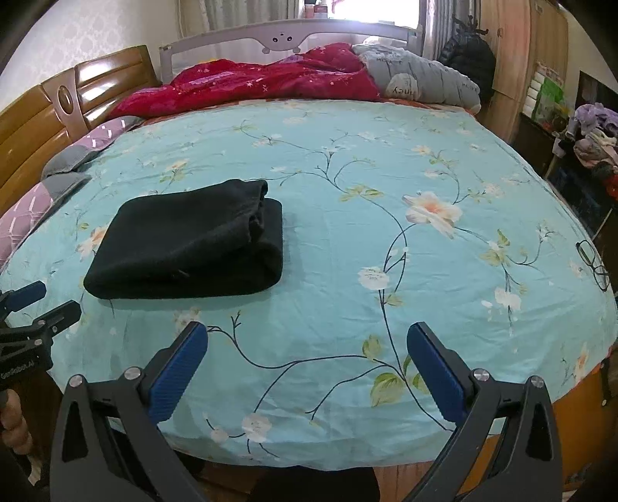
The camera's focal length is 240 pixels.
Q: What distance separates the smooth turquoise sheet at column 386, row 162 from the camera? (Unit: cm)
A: 43.7 centimetres.
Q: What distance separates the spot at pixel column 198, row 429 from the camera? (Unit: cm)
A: 15.6 centimetres.
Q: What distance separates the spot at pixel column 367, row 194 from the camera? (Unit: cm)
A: 35.9 centimetres.
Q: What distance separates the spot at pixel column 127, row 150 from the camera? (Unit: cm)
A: 59.8 centimetres.
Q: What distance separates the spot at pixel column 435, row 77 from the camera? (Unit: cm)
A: 80.9 centimetres.
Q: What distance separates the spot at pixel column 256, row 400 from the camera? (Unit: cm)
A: 17.7 centimetres.
